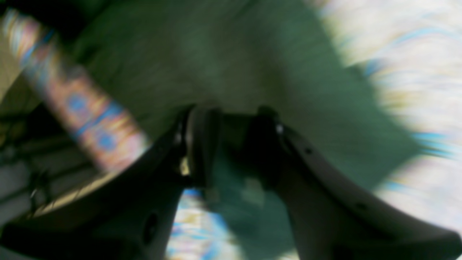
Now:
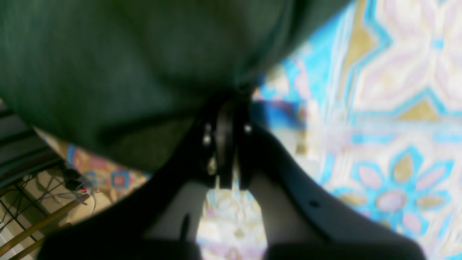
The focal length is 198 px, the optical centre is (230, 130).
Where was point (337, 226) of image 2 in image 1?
on the gripper
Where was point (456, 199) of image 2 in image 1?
out of view
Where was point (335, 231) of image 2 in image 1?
on the gripper
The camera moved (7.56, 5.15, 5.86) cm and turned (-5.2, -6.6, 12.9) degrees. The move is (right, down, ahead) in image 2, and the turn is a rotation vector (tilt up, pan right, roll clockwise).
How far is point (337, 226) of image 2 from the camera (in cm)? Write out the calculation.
Match in image 1: it moves with the camera, so can't triangulate
Estimated depth ≈ 4.9 cm
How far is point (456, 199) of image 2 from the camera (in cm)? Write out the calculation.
Match in image 1: out of view, so can't triangulate
Estimated depth ≈ 11.2 cm
